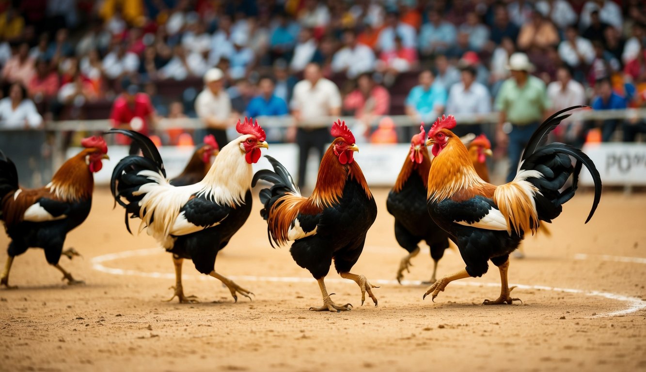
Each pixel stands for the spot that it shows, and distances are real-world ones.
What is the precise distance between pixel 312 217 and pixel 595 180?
2.39m

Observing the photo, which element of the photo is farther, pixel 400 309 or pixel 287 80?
pixel 287 80

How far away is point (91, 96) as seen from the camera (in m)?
19.8

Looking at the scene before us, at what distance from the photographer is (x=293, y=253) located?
627cm

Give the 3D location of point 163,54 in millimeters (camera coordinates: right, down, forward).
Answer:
(-4655, -3816, 20703)

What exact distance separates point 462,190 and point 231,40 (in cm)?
1511

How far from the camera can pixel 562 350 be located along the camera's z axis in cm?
456

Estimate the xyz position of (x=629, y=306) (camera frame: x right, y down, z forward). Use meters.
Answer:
(2.63, 1.04, 6.11)

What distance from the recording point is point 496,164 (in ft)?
49.0

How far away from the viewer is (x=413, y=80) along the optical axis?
1667 cm

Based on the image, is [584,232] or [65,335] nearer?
[65,335]

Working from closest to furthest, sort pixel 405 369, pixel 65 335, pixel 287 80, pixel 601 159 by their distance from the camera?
pixel 405 369 < pixel 65 335 < pixel 601 159 < pixel 287 80

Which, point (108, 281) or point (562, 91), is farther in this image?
point (562, 91)

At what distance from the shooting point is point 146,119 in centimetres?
1421

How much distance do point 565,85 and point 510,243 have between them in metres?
8.61

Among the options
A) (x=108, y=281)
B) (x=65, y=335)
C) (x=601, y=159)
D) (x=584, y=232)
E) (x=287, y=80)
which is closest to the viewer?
(x=65, y=335)

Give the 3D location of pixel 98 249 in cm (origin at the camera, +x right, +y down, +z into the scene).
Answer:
(-343, 97, 1086)

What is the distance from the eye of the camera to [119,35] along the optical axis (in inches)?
891

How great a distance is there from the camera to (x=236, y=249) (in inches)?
425

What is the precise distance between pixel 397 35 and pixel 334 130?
11.8 meters

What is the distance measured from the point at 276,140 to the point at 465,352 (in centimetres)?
1164

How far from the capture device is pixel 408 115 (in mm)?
15203

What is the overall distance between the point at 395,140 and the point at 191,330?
33.4 feet
